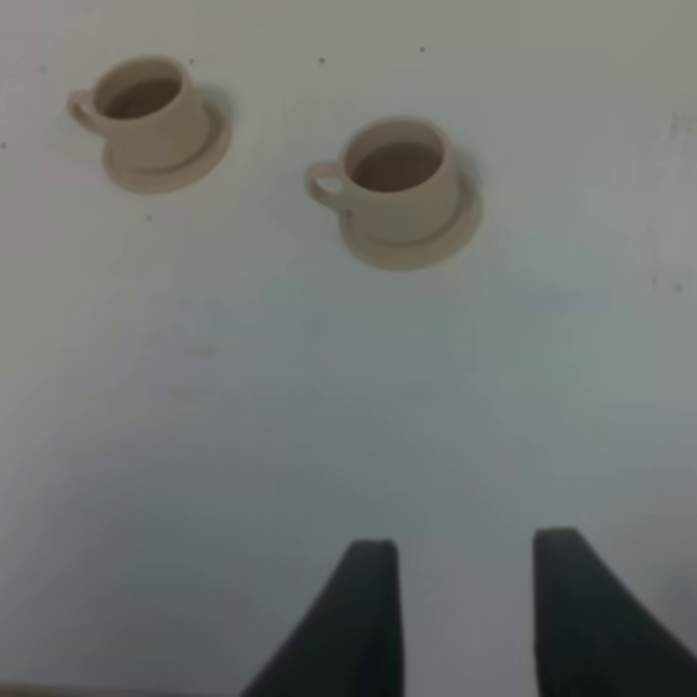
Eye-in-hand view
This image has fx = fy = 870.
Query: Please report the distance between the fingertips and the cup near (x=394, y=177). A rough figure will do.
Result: 30 centimetres
